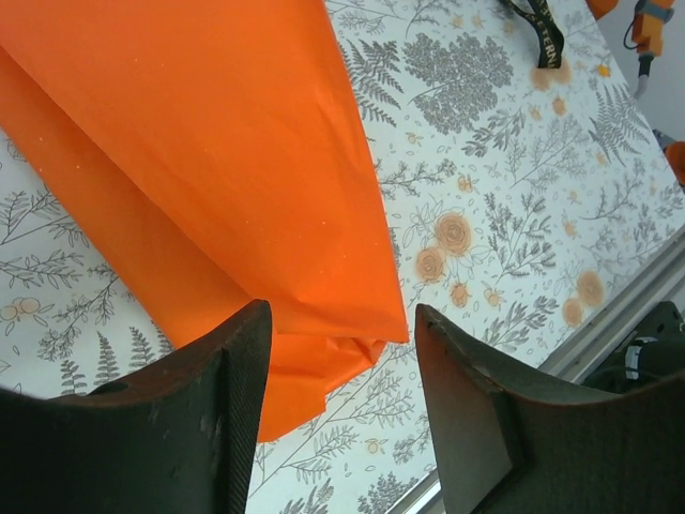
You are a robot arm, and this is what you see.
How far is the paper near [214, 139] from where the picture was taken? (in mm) 254
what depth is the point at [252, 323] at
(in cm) 12.2
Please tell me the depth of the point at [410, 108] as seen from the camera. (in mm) 387
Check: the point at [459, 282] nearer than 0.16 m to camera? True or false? false
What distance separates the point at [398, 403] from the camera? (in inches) 12.8
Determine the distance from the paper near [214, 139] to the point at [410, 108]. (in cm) 20.5
